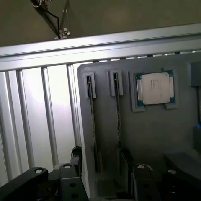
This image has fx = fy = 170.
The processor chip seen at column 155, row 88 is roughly 0.05 m across.
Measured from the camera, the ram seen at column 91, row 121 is 0.24 m away.
